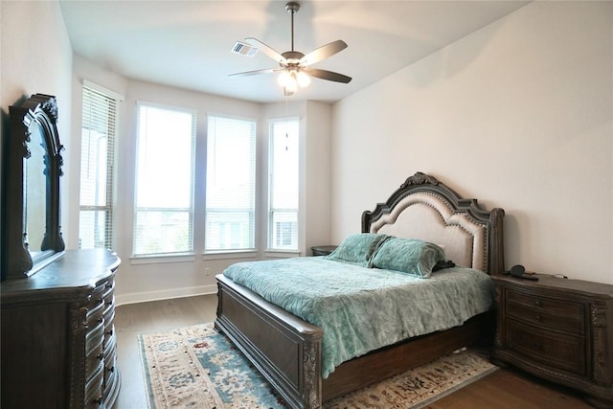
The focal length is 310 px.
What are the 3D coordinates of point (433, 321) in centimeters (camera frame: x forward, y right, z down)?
(245, 99, 91)

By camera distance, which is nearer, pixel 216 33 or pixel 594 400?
pixel 594 400

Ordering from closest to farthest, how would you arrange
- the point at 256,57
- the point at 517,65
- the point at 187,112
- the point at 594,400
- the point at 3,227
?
the point at 3,227 → the point at 594,400 → the point at 517,65 → the point at 256,57 → the point at 187,112

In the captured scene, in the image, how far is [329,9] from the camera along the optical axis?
2.90 meters

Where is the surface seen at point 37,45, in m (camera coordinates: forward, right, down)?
(2.30, -1.97, -1.17)

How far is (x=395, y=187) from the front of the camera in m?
4.30

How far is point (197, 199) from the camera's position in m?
5.00

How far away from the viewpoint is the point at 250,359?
2613 mm

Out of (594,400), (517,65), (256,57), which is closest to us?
(594,400)

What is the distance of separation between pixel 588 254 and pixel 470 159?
135 cm

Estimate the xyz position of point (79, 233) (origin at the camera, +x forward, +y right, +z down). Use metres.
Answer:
(3.76, -2.73, 0.35)

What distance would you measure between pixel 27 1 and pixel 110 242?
10.2 feet

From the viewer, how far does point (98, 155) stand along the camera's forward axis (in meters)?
4.12

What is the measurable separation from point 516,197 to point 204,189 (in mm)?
4194

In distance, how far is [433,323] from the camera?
245 centimetres

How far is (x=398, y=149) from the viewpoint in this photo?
4.25m

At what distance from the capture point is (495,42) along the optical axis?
10.4ft

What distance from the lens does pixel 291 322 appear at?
2.04m

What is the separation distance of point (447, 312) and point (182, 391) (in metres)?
2.12

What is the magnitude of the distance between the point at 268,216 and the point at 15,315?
4090 mm

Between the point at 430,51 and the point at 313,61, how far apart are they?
1.77 meters

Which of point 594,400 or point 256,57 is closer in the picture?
point 594,400

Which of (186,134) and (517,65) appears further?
(186,134)
